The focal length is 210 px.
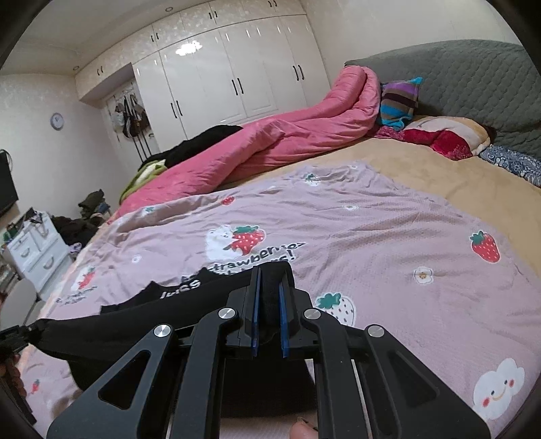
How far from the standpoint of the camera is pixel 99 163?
2.140m

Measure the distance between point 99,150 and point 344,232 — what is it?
3.372 m

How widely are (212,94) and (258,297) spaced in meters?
2.663

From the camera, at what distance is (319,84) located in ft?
7.396

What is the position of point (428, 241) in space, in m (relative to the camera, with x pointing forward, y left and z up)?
(0.275, -0.271, -0.034)

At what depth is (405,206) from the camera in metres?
0.370

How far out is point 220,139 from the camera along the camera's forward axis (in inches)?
39.57

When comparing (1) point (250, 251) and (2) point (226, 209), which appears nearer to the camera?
(1) point (250, 251)

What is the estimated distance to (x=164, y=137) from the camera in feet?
7.361

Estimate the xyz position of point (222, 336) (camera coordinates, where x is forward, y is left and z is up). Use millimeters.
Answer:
(67, 17, -43)

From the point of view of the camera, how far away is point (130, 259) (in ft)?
1.661

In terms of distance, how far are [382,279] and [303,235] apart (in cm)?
18.8

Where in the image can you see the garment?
(135,324)

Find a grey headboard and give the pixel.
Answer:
(473,78)

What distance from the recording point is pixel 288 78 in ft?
7.110

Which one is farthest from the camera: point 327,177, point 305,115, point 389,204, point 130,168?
point 130,168

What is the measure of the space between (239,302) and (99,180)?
3.140m

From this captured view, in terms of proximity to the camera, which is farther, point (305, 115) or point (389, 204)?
point (305, 115)

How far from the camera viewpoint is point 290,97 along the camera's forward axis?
2301 mm
